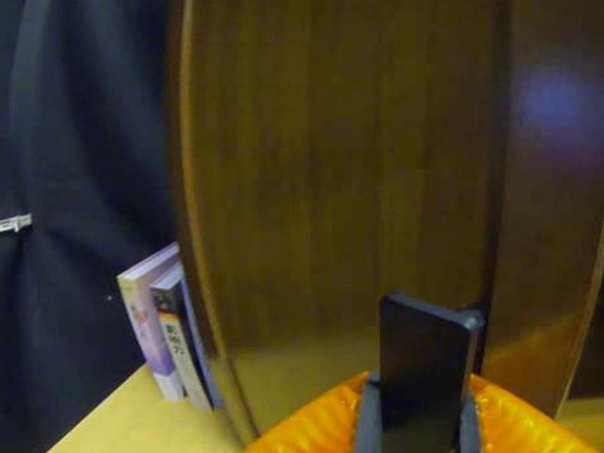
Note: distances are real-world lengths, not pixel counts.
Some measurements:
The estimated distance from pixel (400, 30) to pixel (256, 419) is 39cm.
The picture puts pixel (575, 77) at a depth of 9cm.
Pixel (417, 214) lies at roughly 15cm from the camera.
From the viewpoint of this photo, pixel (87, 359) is 95cm away.
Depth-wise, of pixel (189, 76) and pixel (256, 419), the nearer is pixel (189, 76).
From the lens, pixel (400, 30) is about 13cm away.
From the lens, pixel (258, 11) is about 19cm away.
